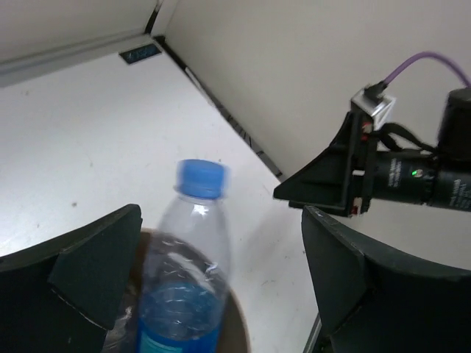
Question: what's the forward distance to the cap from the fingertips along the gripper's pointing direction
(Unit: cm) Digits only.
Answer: 3.8

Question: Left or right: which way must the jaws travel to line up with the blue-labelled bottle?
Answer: left

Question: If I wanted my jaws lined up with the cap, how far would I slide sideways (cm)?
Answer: 1.4 to the left

